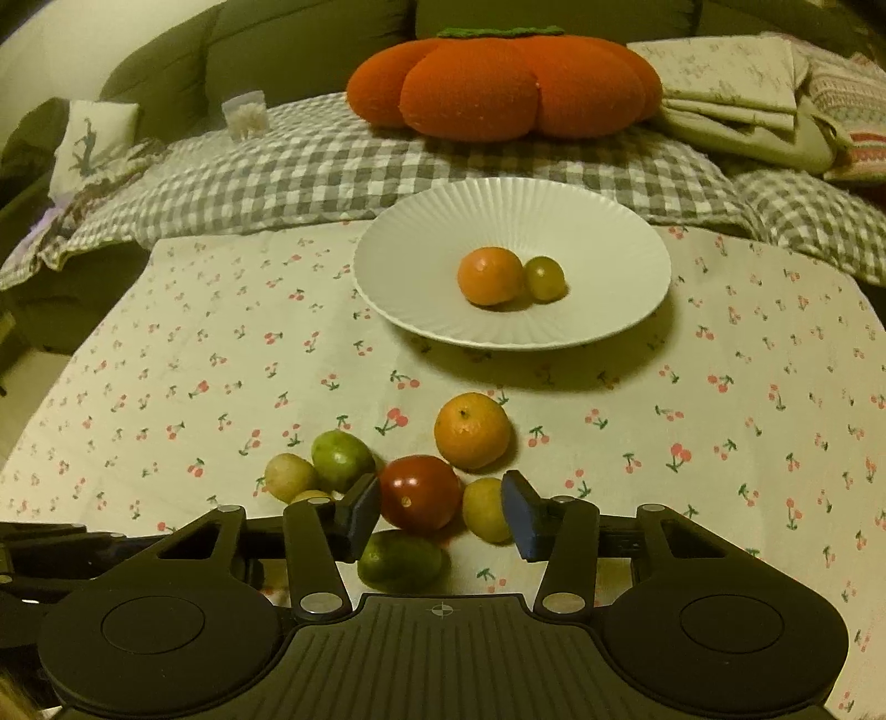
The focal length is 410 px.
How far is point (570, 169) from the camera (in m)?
0.33
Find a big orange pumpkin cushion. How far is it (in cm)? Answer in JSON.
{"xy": [498, 89], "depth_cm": 28.6}
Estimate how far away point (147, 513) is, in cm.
19.4
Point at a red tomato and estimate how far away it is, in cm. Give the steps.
Pixel: (420, 492)
Edge pixels: (418, 455), (424, 535)
Size in pixels = √((424 − 418)² + (535 − 455)²) = 80 px
Actual size ≈ 3.4 cm
Depth = focal length × actual size / size in pixels = 410 × 3.4 / 80 = 17.4 cm
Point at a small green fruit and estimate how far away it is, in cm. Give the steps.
Pixel: (545, 278)
Edge pixels: (538, 256), (552, 302)
Size in pixels = √((552 − 538)² + (302 − 256)²) = 48 px
Actual size ≈ 3.2 cm
Depth = focal length × actual size / size in pixels = 410 × 3.2 / 48 = 27.3 cm
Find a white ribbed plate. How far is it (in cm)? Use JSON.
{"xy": [609, 249], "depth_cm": 27.2}
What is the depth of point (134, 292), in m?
0.37
